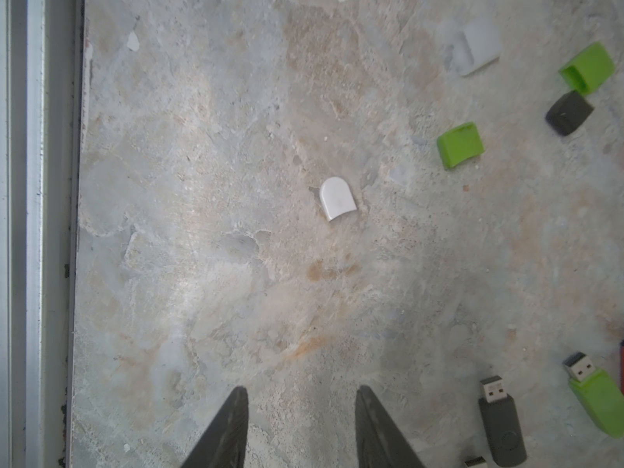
If you pull the grey drive at <500, 422> toward the centre of the photo, on which side of it are you, left or right? Return JSON.

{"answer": "left"}

Which direction in the camera image, right or left, would you advise sending the gripper so it ends up nearer the grey drive at <500, 422>? Return JSON.

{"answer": "right"}

